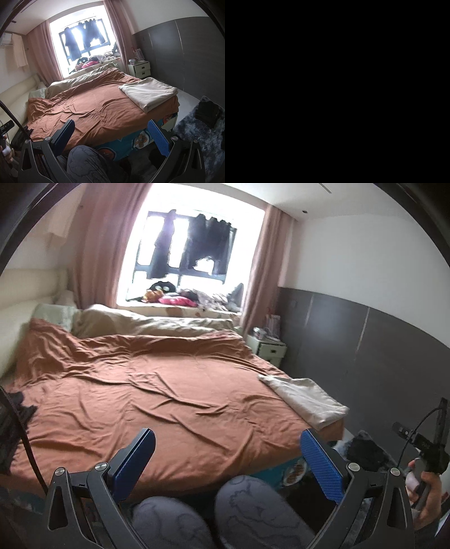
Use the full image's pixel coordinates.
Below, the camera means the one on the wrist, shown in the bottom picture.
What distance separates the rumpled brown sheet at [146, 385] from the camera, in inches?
25.1 in
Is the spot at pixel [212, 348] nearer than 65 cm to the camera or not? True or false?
False
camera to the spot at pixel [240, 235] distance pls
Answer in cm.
191.9 cm
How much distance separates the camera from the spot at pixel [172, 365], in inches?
33.7 in
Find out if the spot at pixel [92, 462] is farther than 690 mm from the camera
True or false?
False
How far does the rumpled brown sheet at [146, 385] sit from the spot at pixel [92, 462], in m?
0.391 m
